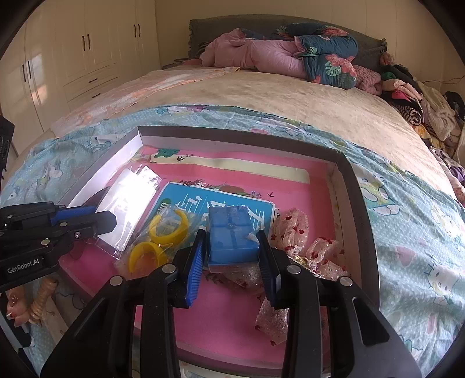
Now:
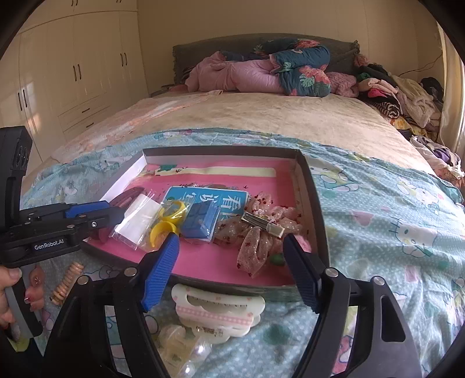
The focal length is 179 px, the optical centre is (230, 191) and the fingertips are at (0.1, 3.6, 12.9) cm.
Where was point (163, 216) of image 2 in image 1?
[154, 233]
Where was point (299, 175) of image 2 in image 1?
[339, 186]
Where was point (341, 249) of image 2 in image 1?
[383, 303]
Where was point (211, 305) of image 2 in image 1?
out of view
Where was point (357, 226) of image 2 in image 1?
[398, 266]
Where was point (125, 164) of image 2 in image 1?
[117, 144]
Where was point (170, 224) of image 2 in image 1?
[155, 250]
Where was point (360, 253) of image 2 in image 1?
[398, 305]
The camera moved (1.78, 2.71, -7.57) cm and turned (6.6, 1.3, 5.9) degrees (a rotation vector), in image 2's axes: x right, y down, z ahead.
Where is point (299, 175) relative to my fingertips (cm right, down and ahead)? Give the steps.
In image 1: (339, 186)
Lens distortion: too large to triangulate
Depth ≈ 25.9 cm
Right of the camera ≈ 10.5 cm
Down from the camera ≈ -2.4 cm
Offset = (right, down, depth) − fingertips = (10.5, -2.4, 25.9) − (0.1, 3.6, 12.9) = (10.4, -6.0, 13.0) cm
Would closing now pinch that exact spot? no
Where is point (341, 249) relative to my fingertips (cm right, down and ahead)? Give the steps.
In image 1: (383, 303)
Lens distortion: too large to triangulate
Depth ≈ 15.1 cm
Right of the camera ≈ 11.4 cm
Down from the camera ≈ 6.0 cm
Offset = (right, down, depth) − fingertips = (11.4, 6.0, 15.1) − (0.1, 3.6, 12.9) = (11.3, 2.4, 2.2) cm
Would closing now pinch that exact spot? no
